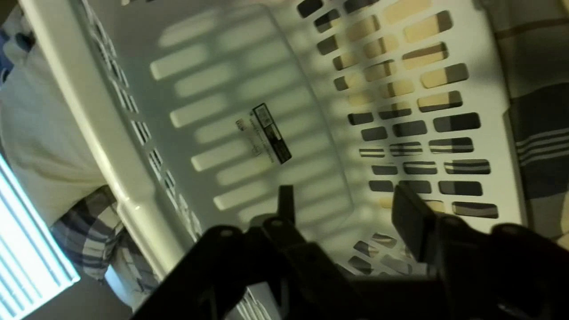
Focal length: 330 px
distance from camera to the spot at (309, 204): 23.0 inches.
distance from camera to the spot at (289, 114): 21.2 inches.
distance from camera to the spot at (230, 231): 4.6 inches.
distance from camera to the spot at (226, 98): 19.7 inches.
